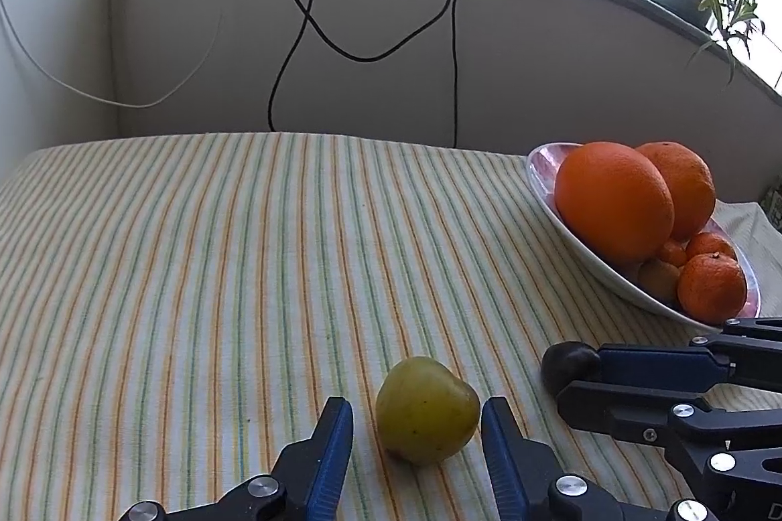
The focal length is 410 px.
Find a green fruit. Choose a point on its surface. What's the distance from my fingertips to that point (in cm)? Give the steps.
Where the fingertips would meet: at (417, 408), depth ≈ 13.1 cm
Green fruit: at (426, 410), depth ≈ 11.8 cm
Forward = object depth − fingertip depth = 11.8 − 13.1 = -1.3 cm
Right of the fingertips ≈ 0.3 cm
Down from the fingertips ≈ -0.3 cm
Total distance = √(forward² + right² + down²) = √((-1.3)² + 0.3² + (-0.3)²) = 1.4 cm
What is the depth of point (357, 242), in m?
0.197
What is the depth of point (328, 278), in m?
0.178
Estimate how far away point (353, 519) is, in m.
0.111
